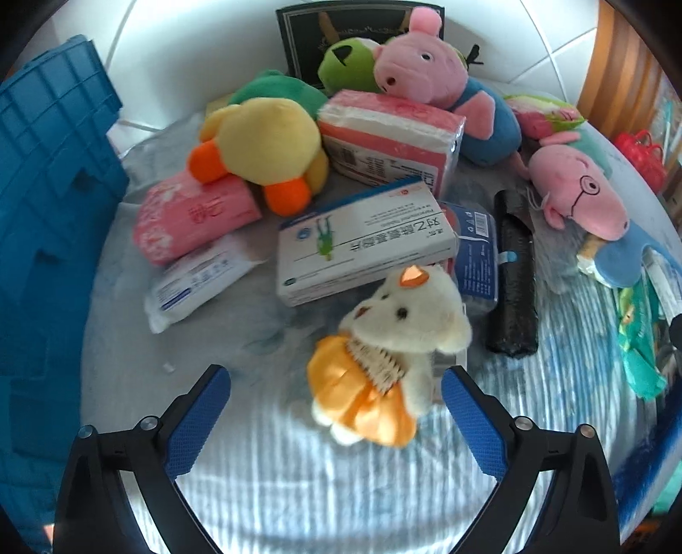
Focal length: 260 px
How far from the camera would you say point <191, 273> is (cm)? 18.9 cm
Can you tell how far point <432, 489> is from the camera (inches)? 4.9 in
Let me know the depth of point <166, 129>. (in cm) 39.6 cm
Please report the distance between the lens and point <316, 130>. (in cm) 16.2 cm
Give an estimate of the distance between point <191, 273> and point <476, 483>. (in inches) 10.3 in
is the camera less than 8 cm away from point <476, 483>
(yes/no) No
